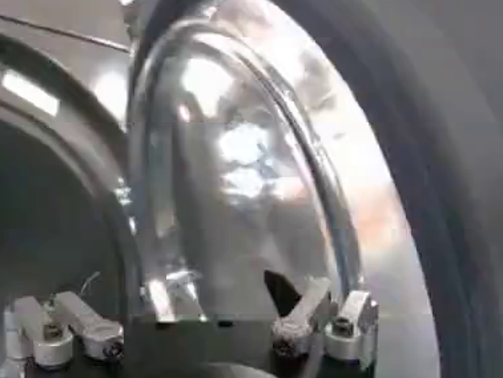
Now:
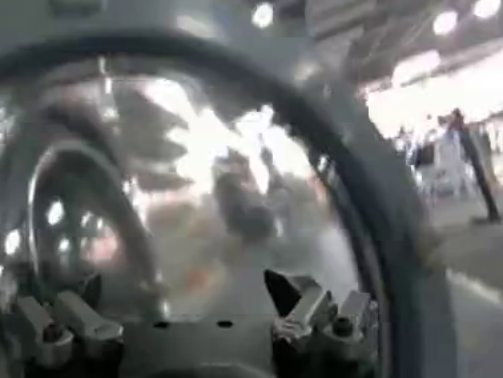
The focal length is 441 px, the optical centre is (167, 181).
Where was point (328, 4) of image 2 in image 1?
out of view
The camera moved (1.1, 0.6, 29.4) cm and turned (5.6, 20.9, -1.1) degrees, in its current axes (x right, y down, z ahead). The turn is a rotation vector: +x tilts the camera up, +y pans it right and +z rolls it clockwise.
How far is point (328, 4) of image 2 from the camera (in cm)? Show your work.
In image 1: out of view, so can't triangulate
Depth ≈ 680.7 cm
